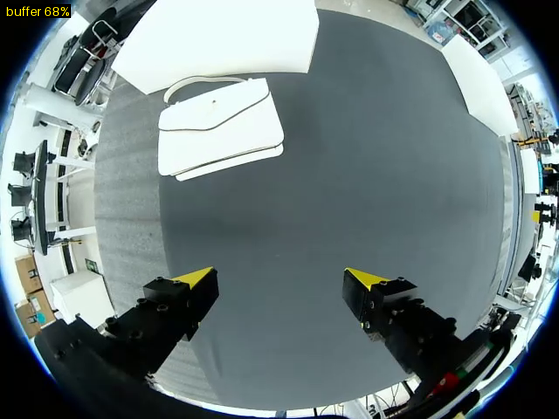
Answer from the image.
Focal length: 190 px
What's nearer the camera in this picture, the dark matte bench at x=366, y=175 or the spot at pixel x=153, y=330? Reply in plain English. Of the dark matte bench at x=366, y=175 and the spot at pixel x=153, y=330, the camera is closer to the spot at pixel x=153, y=330.
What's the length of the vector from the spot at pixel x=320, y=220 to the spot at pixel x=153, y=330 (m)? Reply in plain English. The distance separating the spot at pixel x=320, y=220 and the spot at pixel x=153, y=330 is roughly 0.294 metres.
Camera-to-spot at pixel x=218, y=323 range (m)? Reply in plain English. From the lens, the spot at pixel x=218, y=323 is about 0.320 metres away.
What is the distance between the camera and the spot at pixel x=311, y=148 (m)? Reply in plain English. From where the picture was taken, the spot at pixel x=311, y=148 is about 0.308 metres away.
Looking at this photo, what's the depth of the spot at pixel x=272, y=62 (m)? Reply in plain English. Along the camera's viewing axis, the spot at pixel x=272, y=62 is 0.262 metres out.
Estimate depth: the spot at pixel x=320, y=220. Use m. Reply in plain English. The camera's distance to the spot at pixel x=320, y=220 comes out to 0.313 metres.
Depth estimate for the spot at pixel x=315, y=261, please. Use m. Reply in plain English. The z-distance from the camera to the spot at pixel x=315, y=261 is 0.315 metres.
